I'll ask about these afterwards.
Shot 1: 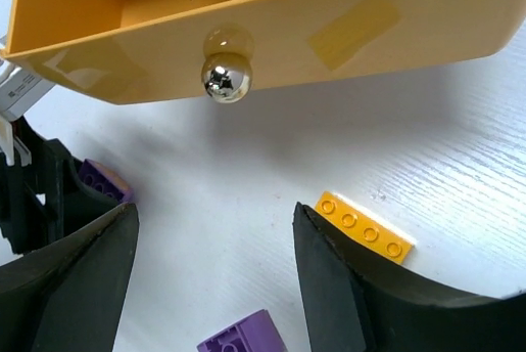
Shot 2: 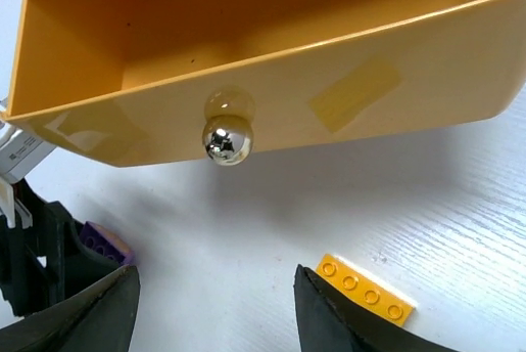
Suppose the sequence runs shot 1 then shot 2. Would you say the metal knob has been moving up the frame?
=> no
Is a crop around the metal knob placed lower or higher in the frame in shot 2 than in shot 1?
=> lower
